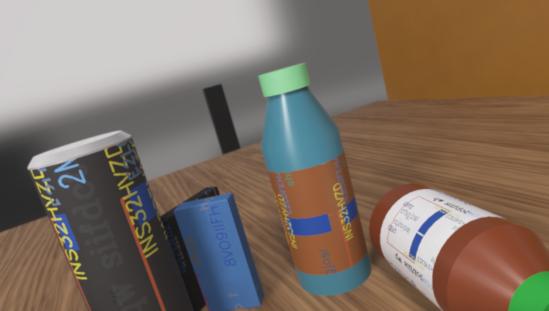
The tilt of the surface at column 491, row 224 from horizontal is 6°.
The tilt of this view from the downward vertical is 77°.
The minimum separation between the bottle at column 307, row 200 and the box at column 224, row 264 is 1.0 inches.
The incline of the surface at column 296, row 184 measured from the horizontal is 90°.
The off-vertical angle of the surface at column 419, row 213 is 65°.
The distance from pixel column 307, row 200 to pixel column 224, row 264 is 2.8 inches.
